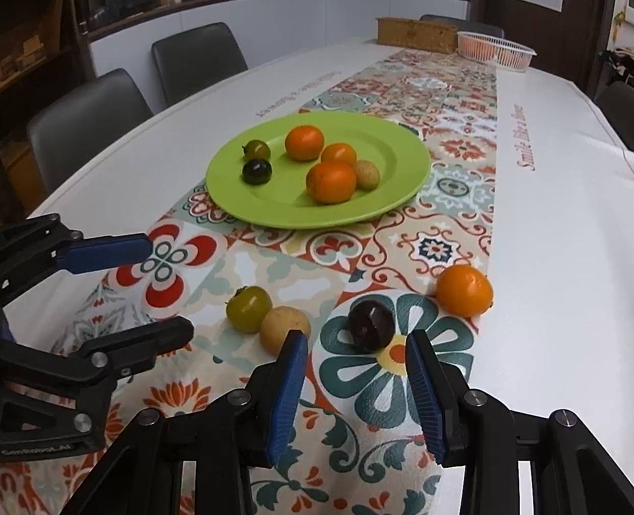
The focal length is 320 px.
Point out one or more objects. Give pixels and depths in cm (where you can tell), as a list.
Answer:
- tan fruit (283, 328)
- dark purple fruit (371, 325): 16.5 cm
- wicker box (415, 35): 77.5 cm
- orange (464, 290): 17.1 cm
- green fruit (248, 308): 17.7 cm
- green plate (402, 156): 29.1 cm

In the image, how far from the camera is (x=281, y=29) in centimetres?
132.7

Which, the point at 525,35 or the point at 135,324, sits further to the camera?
the point at 525,35

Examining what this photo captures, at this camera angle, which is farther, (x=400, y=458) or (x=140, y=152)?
(x=140, y=152)

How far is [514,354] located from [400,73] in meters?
0.614

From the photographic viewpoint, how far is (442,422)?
0.068 meters

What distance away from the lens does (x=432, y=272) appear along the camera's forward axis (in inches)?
8.28

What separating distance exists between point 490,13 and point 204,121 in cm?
220.5

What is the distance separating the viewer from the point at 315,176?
240 millimetres

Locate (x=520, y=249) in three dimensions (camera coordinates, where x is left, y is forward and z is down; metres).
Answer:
(-0.163, 0.216, -0.006)

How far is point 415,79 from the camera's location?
0.540 meters

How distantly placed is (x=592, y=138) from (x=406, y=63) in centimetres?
46.7

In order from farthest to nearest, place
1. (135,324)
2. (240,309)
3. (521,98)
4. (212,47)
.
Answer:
(212,47)
(521,98)
(135,324)
(240,309)

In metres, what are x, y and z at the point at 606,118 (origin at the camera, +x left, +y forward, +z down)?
(-0.681, 0.458, -0.340)

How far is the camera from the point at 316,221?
0.226m

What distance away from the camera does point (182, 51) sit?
0.868 meters

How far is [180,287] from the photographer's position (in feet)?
0.725

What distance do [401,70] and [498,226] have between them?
0.522 metres
